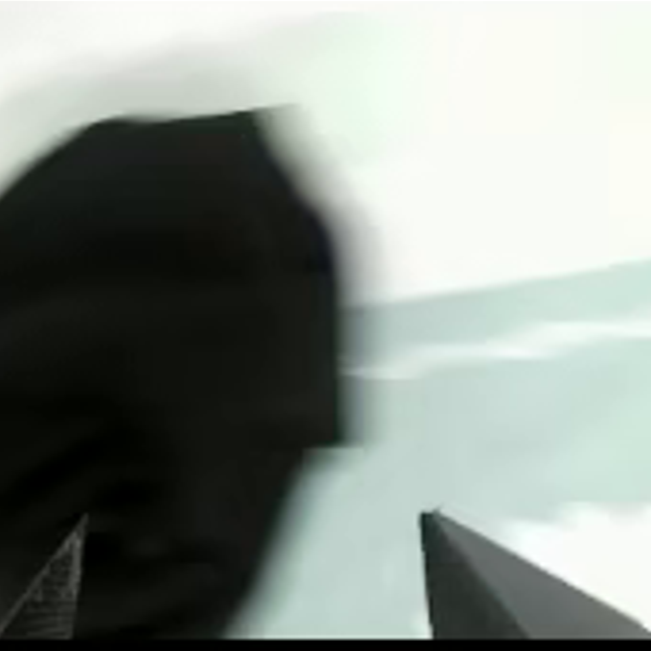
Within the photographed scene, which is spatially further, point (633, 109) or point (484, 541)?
point (633, 109)

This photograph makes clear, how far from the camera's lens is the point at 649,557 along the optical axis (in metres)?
0.284

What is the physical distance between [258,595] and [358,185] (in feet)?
0.462

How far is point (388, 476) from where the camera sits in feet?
0.931

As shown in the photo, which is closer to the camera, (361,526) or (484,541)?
(484,541)

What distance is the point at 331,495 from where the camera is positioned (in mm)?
286

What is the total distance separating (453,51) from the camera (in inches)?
9.85

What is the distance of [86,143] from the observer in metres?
0.260

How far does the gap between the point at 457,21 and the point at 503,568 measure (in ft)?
0.506

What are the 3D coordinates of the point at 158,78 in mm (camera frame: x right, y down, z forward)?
(-48, -72, 255)

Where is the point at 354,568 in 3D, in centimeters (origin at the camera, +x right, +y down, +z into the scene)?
(1.0, 8.2, 29.3)

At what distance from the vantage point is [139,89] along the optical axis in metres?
0.256

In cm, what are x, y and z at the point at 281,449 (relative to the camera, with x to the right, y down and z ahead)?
(-1.4, 4.0, 27.8)

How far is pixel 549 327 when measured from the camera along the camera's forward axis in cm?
26.8

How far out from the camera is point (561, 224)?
260mm

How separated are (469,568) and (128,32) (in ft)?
0.582

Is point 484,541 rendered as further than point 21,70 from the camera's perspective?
No

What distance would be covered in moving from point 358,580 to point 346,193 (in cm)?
12.9

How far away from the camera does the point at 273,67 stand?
25.3 cm

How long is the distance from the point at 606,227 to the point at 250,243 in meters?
0.102

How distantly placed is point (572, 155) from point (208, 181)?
0.338ft
